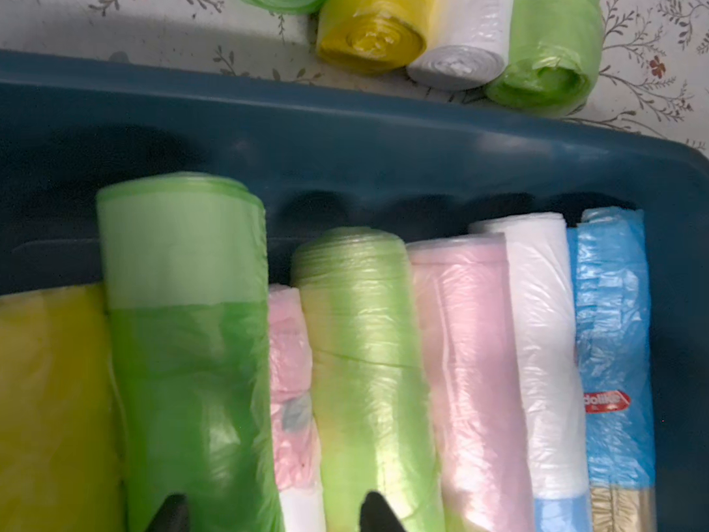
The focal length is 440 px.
Which would the camera see as farther away: the spot at (459, 429) or the spot at (79, 339)?
The spot at (459, 429)

Work out how far the spot at (464, 169) is from the camera's viewpoint. (Unit: cm)
19.7 cm

the depth at the spot at (592, 83)? (Unit: cm)
23.5 cm

I want to know how far the spot at (197, 338) is from the camera. (Unit: cm)
9.6 cm

